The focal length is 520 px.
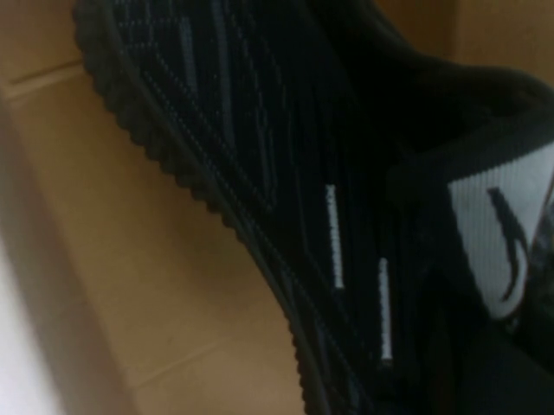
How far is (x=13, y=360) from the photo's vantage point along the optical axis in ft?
0.830

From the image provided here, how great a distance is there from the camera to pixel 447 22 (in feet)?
0.819

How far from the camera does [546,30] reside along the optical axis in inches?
8.56

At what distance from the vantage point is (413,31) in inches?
10.39

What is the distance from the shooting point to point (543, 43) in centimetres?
22.0

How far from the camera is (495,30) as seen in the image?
9.20 inches

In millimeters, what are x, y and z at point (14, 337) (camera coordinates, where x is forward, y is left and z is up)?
(253, 123, -60)

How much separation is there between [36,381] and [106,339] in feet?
0.134

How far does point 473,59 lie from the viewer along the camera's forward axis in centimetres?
24.8

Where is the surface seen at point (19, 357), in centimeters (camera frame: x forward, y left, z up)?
(25.3, 12.1, -7.0)

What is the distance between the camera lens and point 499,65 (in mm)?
239

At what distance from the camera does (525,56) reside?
228mm

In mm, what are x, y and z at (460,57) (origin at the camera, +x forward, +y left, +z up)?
(252, -92, 75)
